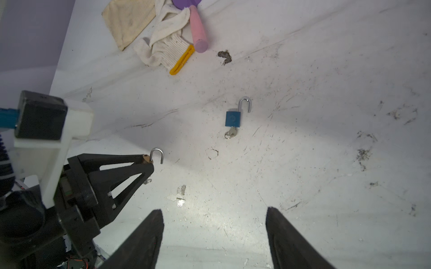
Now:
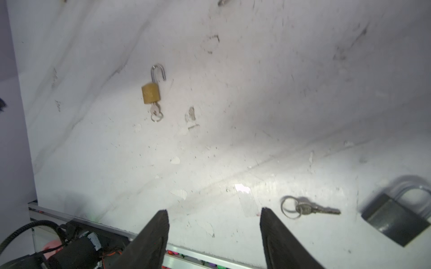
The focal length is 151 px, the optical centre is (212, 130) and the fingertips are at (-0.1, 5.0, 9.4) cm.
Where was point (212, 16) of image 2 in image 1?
[219, 138]
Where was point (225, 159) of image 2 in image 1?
[194, 234]
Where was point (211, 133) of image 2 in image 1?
[190, 211]
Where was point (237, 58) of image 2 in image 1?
[224, 173]
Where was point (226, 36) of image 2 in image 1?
[223, 155]
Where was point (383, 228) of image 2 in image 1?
out of view
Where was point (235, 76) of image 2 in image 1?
[219, 184]
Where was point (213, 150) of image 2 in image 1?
[188, 223]
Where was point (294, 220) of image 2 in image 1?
out of view
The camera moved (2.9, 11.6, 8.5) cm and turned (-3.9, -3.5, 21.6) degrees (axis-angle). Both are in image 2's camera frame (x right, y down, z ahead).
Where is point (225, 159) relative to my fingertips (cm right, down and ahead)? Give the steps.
In image 1: (194, 234)
Lens distortion: small, but non-square pixels can throw off triangulation
Depth: about 19.2 cm
Right of the camera: about 1.6 cm
Down from the camera: about 3.5 cm
From the fingertips = (right, down, depth) - fingertips = (1.6, 3.5, 19.2) - (-0.1, 5.0, 9.4) = (1.7, -1.5, 9.8) cm
Is that point where the fingertips would close? no
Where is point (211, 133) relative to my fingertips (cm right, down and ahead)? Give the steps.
In image 1: (190, 211)
Lens distortion: small, but non-square pixels can throw off triangulation
Depth: about 19.7 cm
Right of the camera = (x - centre x) * depth / focal length = (211 - 212) * 19.7 / 151 = -0.1 cm
Down from the camera = (y - centre y) * depth / focal length = (133 - 130) * 19.7 / 151 = 0.4 cm
From the fingertips = (right, down, depth) - fingertips = (-0.1, 0.4, 19.7) - (-0.1, 5.0, 9.4) = (0.0, -4.6, 10.3) cm
Is that point where the fingertips would close? no
